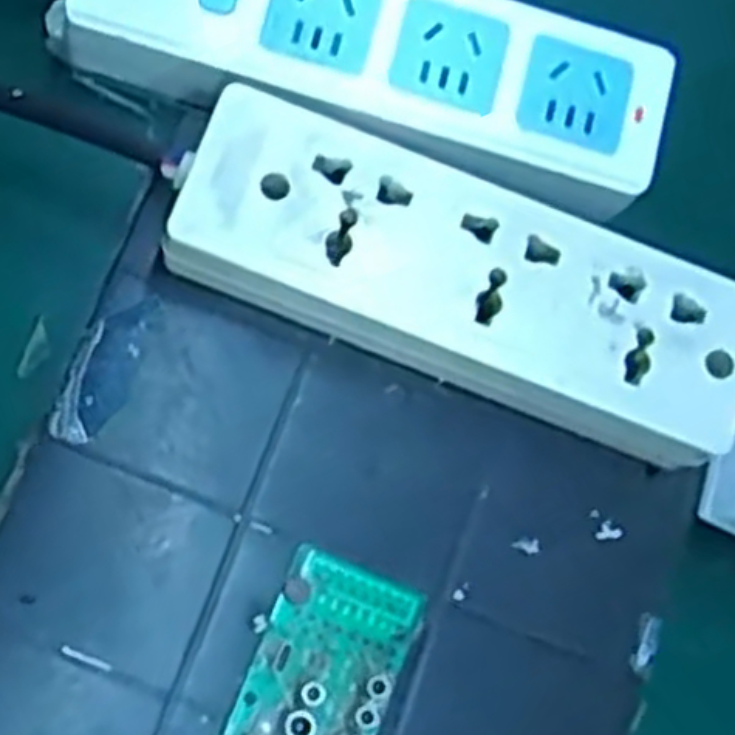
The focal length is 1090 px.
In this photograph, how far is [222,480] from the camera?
12.54 inches

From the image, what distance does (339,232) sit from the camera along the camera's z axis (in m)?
0.309

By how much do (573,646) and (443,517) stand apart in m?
0.053

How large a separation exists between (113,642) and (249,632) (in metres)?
0.039

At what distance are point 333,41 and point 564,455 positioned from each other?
14.7 centimetres

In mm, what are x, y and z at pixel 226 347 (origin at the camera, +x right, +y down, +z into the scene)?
(-43, -6, 330)

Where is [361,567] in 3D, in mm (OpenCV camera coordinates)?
(-2, 58, 316)

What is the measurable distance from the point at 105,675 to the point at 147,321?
0.104 meters

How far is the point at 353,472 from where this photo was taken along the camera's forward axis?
327mm

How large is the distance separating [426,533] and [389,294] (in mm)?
73

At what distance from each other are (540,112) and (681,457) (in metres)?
0.115

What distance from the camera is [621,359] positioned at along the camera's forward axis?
319 mm

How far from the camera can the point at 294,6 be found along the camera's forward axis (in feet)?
1.143

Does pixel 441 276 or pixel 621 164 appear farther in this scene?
pixel 621 164

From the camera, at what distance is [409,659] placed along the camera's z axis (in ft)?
1.040

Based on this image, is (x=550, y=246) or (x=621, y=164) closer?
(x=550, y=246)

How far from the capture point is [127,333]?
32.1cm

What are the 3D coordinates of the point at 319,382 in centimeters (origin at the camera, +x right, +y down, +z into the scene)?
(-1.5, 0.5, 33.2)

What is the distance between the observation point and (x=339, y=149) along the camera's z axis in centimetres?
31.0

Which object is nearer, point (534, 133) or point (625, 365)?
point (625, 365)

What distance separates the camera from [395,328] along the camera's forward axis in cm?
30.3
